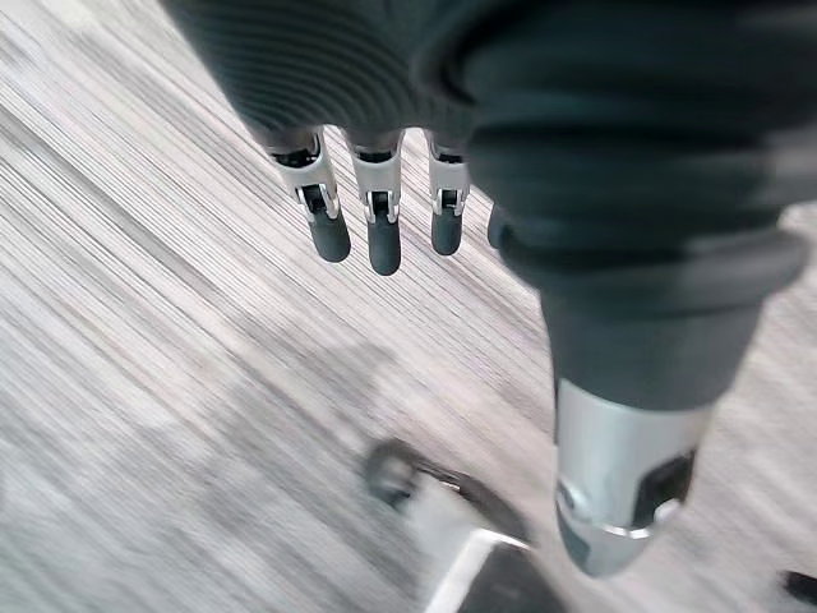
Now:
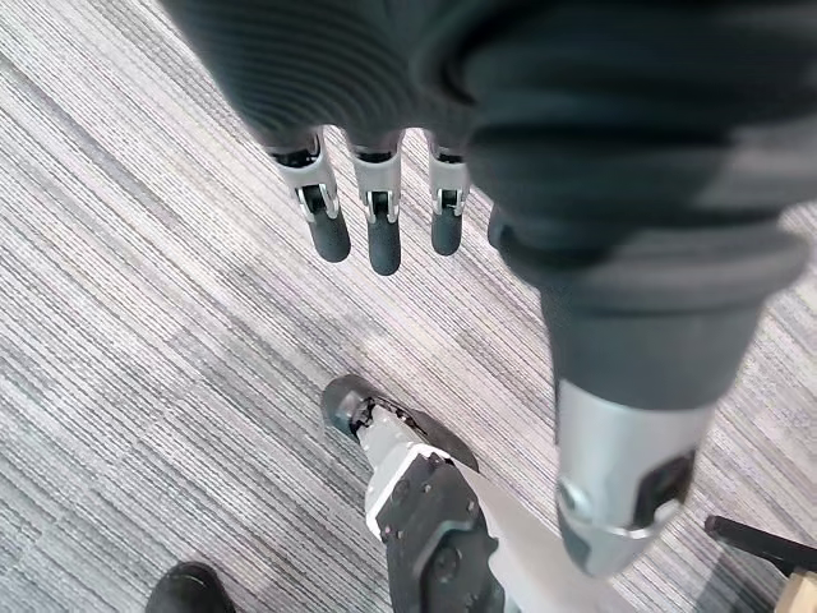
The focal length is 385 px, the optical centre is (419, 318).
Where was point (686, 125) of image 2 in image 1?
on the gripper
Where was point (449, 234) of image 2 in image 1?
on the gripper
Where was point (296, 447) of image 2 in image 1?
[338, 523]
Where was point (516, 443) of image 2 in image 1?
hidden
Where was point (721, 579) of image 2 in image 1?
out of view
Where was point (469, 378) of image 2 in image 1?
[519, 434]
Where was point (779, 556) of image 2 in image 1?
out of view
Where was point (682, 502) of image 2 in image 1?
on the gripper
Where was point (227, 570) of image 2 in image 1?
out of view
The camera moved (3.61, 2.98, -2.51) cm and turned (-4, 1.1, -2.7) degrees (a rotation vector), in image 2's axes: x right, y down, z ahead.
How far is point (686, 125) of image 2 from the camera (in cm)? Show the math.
Same point in image 1: it moves with the camera, so can't triangulate
Depth by eye ≈ 4.3 cm
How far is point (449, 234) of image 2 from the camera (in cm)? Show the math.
Same point in image 1: it moves with the camera, so can't triangulate
Depth by eye ≈ 17.8 cm
